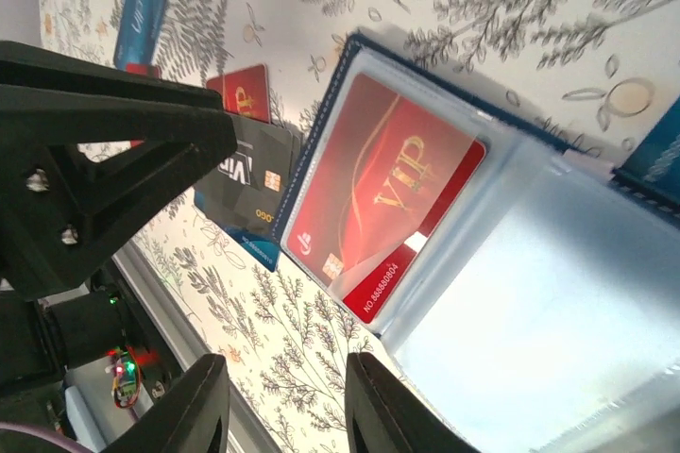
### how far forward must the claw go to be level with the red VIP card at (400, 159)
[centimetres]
6.7 centimetres

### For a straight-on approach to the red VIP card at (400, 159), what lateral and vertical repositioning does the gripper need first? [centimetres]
3.7 centimetres to the right; 3.3 centimetres up

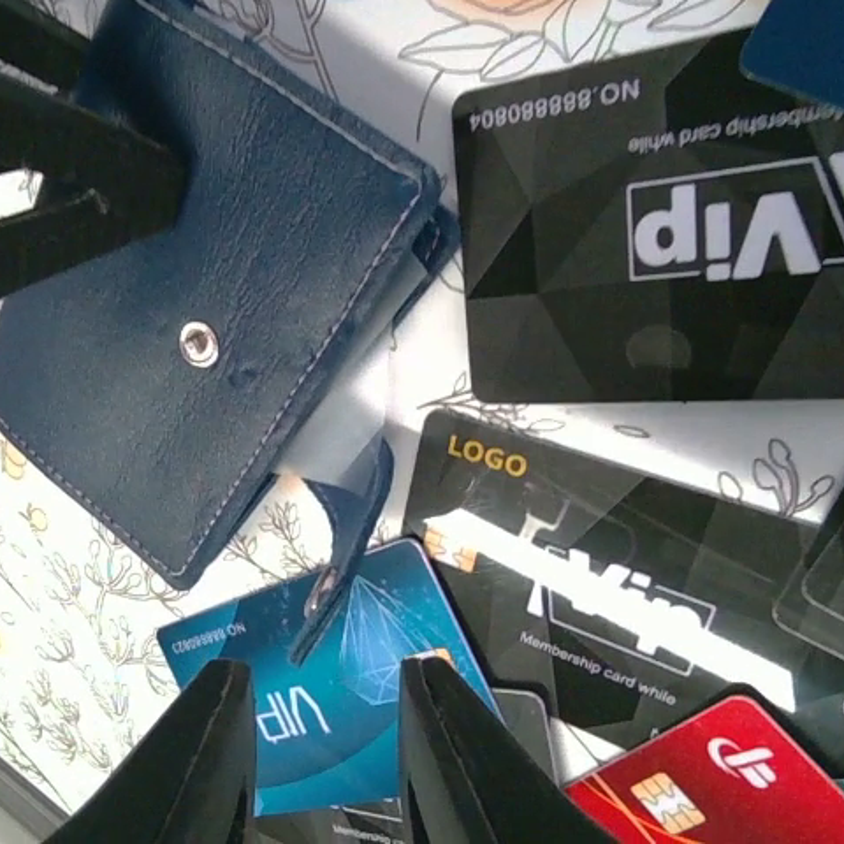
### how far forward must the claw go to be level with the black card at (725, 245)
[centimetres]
4.4 centimetres

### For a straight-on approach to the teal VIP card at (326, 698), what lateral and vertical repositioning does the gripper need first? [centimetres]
0.2 centimetres to the left; 5.9 centimetres down

